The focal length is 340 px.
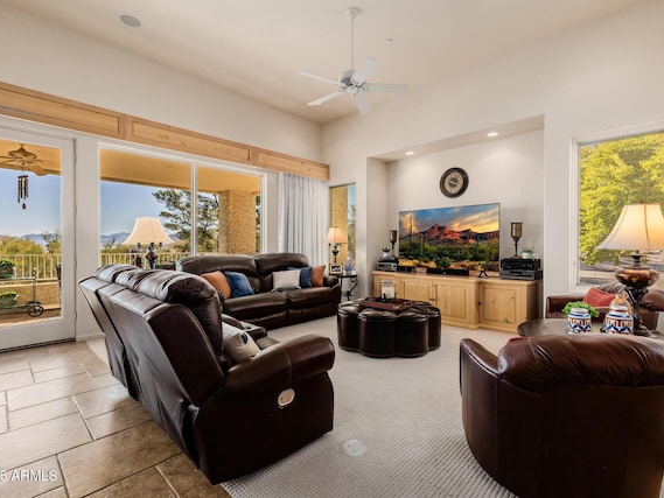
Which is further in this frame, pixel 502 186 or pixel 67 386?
pixel 502 186

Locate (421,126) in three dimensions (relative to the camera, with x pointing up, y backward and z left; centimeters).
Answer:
(197, -544, -145)

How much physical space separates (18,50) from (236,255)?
10.9ft

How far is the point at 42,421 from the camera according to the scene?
238 cm

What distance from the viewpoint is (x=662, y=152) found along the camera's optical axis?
3.44 m

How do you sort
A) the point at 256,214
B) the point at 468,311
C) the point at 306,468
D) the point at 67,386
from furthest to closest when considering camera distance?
the point at 256,214 → the point at 468,311 → the point at 67,386 → the point at 306,468

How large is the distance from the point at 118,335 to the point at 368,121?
5.28m

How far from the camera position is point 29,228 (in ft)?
13.5

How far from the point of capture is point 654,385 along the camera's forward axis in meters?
1.20

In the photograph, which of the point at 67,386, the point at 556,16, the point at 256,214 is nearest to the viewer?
the point at 67,386

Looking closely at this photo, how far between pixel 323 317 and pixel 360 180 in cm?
264

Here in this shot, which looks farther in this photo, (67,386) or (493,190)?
(493,190)

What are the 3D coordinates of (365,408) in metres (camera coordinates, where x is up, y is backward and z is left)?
(-1.13, -2.42, -0.24)

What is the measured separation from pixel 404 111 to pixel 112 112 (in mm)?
4223

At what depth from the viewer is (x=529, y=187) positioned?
15.8 ft

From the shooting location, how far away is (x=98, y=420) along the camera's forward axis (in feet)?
7.78

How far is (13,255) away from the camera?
404 centimetres

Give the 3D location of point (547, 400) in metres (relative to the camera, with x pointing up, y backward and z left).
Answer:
(-0.61, -1.34, -0.87)

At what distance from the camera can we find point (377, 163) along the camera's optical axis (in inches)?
254

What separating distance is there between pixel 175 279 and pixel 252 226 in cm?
480

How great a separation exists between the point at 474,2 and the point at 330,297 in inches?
163

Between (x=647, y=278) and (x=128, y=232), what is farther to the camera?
(x=128, y=232)

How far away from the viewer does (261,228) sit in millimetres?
6358
